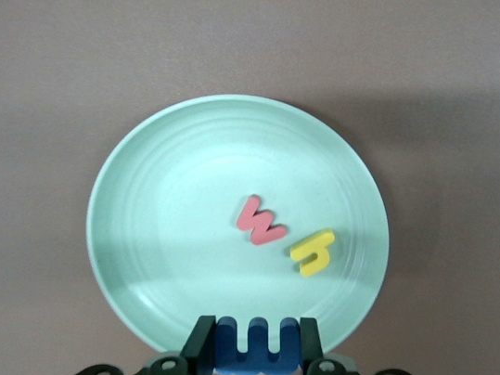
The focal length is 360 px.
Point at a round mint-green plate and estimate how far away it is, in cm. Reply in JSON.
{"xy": [174, 261], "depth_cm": 26.6}
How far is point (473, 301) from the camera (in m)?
0.274
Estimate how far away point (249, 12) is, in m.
0.218
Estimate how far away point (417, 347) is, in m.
0.288
